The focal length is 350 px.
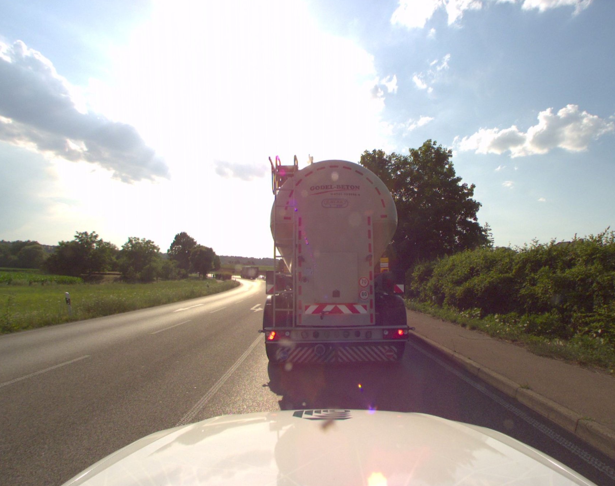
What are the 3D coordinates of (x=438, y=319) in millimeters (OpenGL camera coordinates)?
(4542, -2609, -11835)

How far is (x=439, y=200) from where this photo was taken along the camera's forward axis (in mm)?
26567

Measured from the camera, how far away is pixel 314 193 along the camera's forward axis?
6.45 meters

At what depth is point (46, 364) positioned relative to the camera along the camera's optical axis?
6.23 metres

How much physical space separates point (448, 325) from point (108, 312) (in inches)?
540

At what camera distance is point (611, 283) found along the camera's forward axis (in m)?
6.51

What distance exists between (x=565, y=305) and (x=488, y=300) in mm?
2984

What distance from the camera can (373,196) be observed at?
6436 mm

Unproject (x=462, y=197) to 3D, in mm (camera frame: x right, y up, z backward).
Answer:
(11902, 3390, -27070)

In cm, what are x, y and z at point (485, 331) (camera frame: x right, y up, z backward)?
(451, -222, -859)

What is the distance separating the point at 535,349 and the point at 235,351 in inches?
231

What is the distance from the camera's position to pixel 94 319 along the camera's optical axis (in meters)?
13.3

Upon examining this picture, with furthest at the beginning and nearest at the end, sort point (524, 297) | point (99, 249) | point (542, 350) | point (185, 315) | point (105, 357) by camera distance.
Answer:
point (99, 249) → point (185, 315) → point (524, 297) → point (105, 357) → point (542, 350)

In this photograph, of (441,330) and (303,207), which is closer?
(303,207)

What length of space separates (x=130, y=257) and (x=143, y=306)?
6172cm

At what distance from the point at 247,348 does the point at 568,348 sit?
6.07 metres

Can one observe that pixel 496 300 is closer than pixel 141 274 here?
Yes

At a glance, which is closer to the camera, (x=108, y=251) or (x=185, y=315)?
(x=185, y=315)

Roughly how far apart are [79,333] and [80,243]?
71393 millimetres

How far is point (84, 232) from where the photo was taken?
241 ft

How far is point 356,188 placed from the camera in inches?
252

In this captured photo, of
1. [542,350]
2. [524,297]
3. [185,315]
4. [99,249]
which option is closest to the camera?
[542,350]

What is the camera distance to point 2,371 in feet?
19.0
